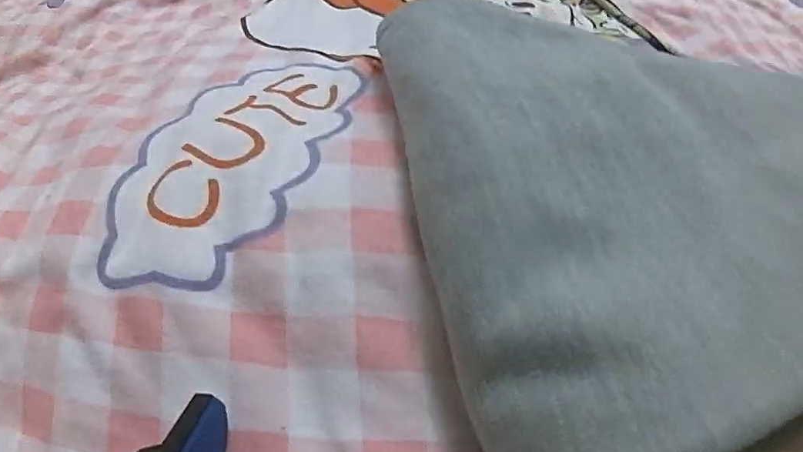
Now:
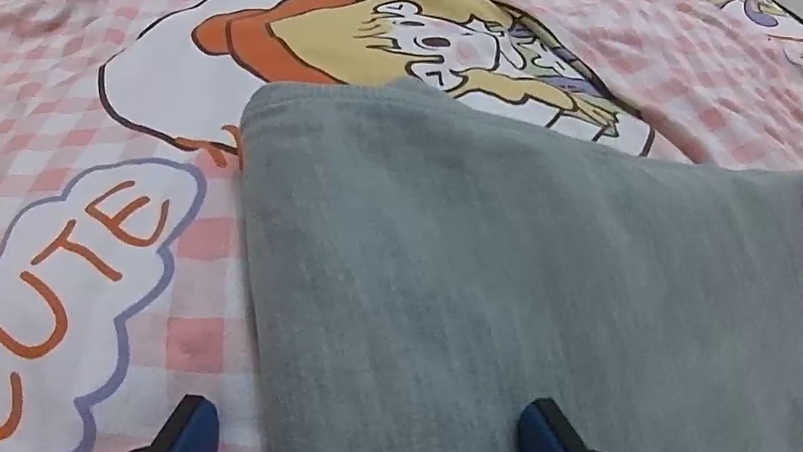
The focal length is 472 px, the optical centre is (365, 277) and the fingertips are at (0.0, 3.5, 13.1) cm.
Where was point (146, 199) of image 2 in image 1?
[316, 85]
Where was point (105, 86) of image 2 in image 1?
[249, 29]
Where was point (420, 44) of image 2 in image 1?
[511, 6]
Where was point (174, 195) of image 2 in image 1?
[340, 83]
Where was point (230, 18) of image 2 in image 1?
out of view
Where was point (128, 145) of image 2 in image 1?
[289, 58]
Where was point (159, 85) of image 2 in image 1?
[302, 26]
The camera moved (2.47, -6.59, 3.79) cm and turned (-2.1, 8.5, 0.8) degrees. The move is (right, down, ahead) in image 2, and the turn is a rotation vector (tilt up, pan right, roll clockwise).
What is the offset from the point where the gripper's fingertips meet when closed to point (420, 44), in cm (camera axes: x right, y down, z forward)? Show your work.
Same point in image 1: (511, 6)
Lens distortion: too large to triangulate
Estimated depth ≈ 23.6 cm
Right of the camera ≈ 3.0 cm
Down from the camera ≈ -12.8 cm
From the fingertips = (right, down, depth) - fingertips = (3.0, -12.8, 23.6) - (0.0, 3.5, 13.1) = (3.0, -16.3, 10.5) cm
Would closing now pinch that exact spot? no
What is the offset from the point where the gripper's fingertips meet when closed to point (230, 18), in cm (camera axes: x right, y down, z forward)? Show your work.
Same point in image 1: out of view, so can't triangulate
Estimated depth ≈ 25.3 cm
Right of the camera ≈ -8.4 cm
Down from the camera ≈ -16.0 cm
From the fingertips = (right, down, depth) - fingertips = (-8.4, -16.0, 25.3) - (0.0, 3.5, 13.1) = (-8.4, -19.5, 12.2) cm
Would closing now pinch that exact spot? no
